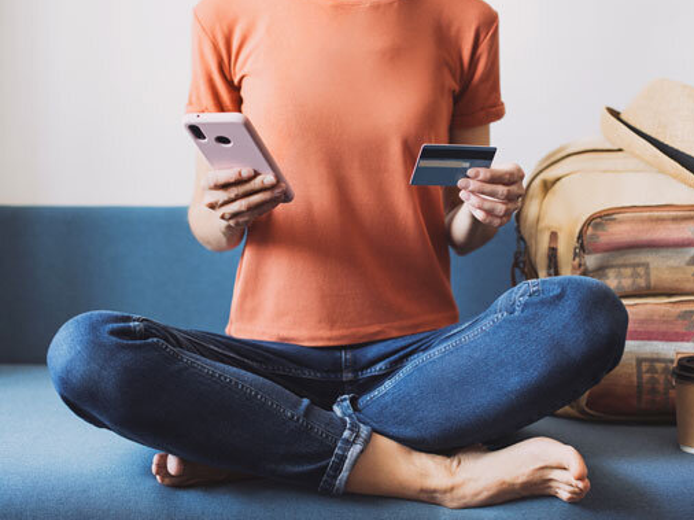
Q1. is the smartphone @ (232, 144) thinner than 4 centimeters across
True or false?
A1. False

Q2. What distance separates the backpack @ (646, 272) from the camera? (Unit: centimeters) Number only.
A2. 166

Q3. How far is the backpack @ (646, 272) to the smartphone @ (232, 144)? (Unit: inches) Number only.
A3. 22

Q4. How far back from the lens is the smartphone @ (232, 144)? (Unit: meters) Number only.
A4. 1.42

